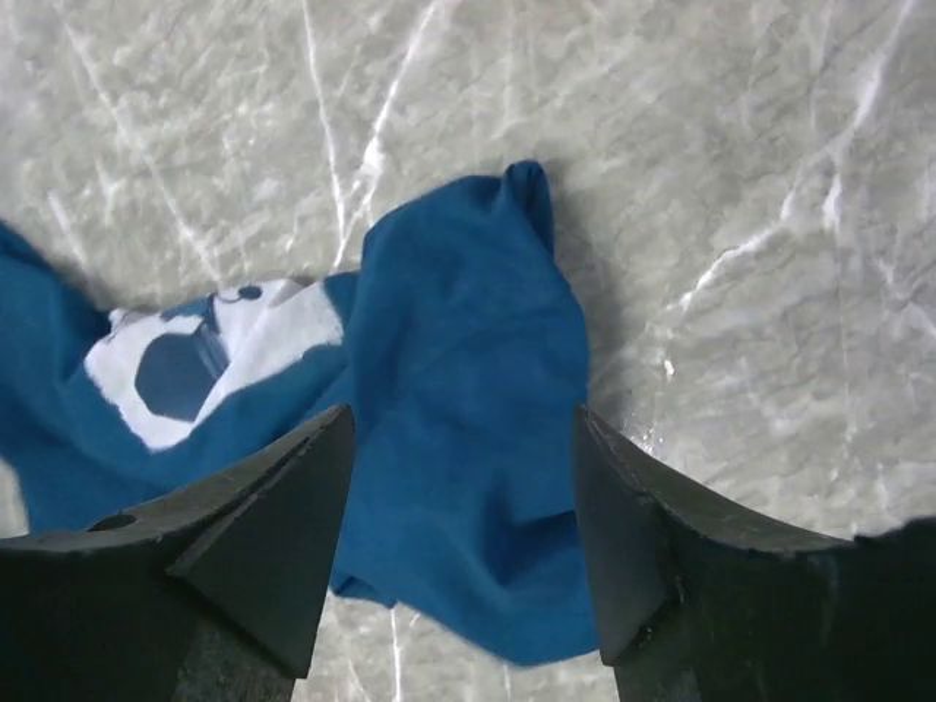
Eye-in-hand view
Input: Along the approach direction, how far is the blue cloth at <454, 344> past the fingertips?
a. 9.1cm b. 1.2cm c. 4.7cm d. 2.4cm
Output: a
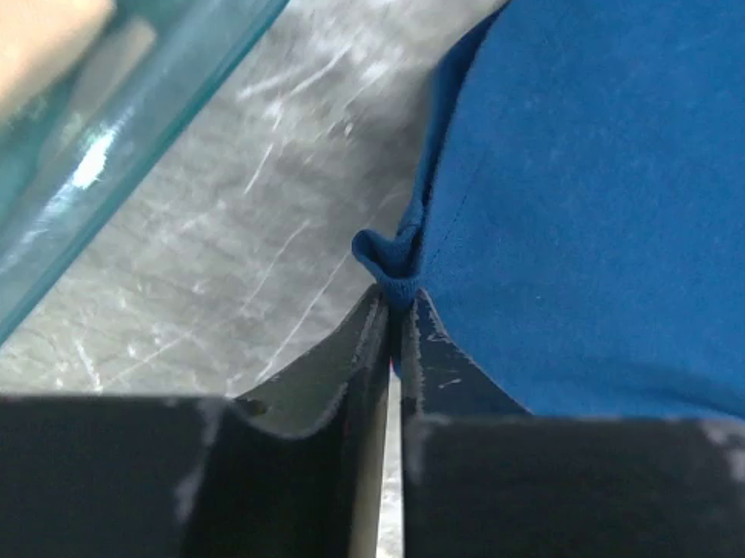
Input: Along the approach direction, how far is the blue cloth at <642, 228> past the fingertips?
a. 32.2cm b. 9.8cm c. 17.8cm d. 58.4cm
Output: b
